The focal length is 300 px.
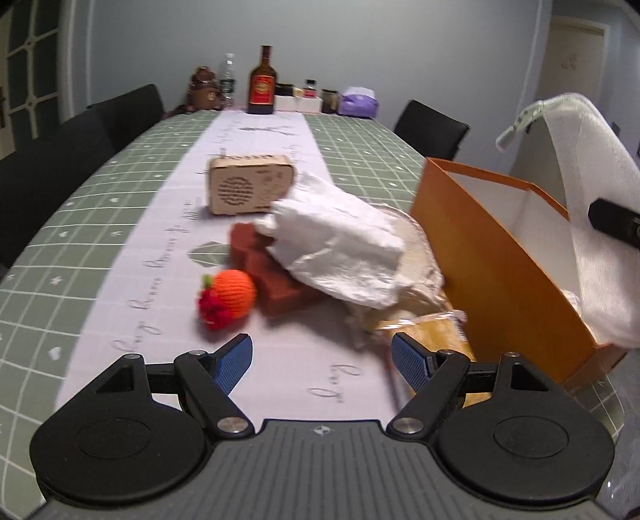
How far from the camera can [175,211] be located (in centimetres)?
37.4

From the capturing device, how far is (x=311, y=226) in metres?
0.243

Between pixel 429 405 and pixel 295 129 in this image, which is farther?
pixel 295 129

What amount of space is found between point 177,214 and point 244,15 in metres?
0.949

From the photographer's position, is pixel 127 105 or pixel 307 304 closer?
pixel 307 304

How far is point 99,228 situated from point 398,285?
14.96 inches

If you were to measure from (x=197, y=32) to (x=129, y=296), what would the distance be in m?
1.084

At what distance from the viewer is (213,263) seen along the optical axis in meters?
0.304

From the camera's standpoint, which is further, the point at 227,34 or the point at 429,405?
the point at 227,34

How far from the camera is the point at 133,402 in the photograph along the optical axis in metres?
0.060

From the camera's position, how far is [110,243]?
0.303 m

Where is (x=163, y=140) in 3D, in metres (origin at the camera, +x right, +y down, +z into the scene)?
(-0.394, -0.315, 0.621)

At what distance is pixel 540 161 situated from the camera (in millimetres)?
2038

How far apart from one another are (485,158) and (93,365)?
5.506 feet

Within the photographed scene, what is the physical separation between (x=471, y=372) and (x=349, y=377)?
0.147 m

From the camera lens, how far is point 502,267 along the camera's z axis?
216mm

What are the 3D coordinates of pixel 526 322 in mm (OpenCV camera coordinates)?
(155, 42, 185)

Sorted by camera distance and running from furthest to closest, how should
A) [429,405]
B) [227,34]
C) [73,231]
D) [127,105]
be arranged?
[227,34] > [127,105] > [73,231] > [429,405]

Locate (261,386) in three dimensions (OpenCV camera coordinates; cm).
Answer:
(-4.5, 8.8, 20.6)

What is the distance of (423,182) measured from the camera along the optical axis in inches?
13.60

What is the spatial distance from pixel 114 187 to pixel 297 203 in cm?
38.2

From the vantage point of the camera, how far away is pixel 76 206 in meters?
0.356

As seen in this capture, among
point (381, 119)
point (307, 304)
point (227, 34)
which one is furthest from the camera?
point (381, 119)
